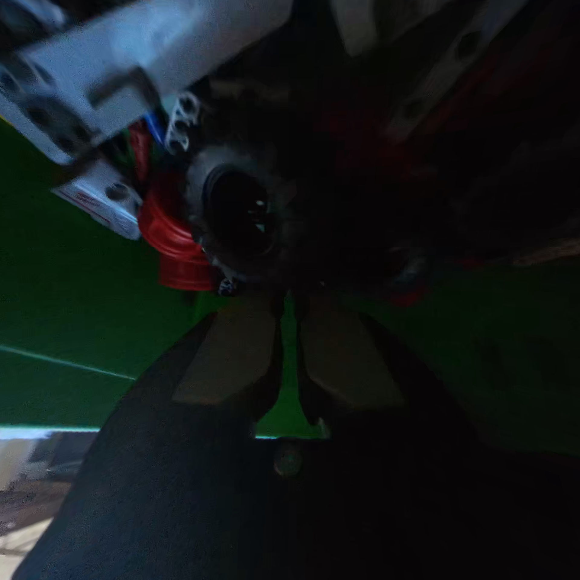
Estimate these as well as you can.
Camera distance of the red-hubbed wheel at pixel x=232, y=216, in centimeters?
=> 8.3 cm
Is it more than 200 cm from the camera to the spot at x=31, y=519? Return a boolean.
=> True
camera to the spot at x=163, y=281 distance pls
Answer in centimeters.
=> 12.7 cm
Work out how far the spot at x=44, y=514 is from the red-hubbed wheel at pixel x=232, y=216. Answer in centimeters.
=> 811.6 cm
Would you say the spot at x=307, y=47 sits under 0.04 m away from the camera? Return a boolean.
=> False
